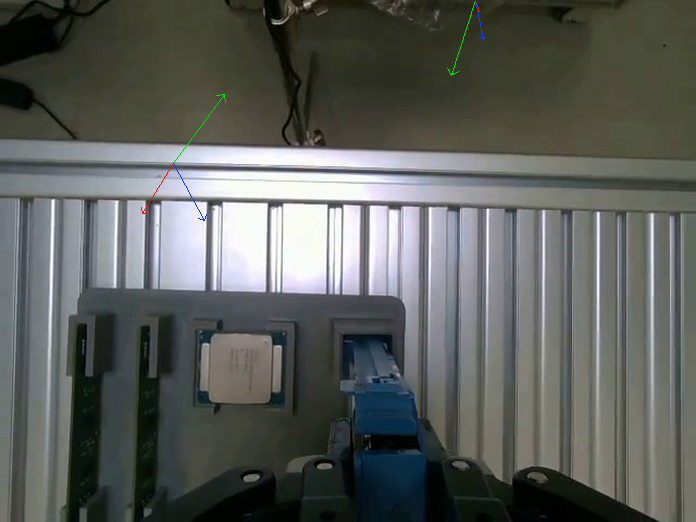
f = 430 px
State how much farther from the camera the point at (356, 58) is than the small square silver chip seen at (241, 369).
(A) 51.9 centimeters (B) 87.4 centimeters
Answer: B
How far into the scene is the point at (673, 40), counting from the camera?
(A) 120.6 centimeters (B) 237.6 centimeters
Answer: A
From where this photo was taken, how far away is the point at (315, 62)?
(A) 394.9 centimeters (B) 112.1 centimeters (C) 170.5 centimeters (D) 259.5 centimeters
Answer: B
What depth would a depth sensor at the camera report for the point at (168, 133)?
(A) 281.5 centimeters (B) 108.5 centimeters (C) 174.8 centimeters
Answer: B
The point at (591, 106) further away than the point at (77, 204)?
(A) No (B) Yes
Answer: B
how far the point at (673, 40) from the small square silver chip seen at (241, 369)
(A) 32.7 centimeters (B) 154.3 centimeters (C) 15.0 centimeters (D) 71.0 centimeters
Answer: B
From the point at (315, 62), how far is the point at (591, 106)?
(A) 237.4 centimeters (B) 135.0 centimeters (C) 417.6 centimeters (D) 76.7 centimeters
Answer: D
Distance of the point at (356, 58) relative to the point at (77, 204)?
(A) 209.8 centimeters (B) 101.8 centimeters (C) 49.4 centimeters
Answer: B
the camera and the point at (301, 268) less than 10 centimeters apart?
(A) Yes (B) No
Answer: B
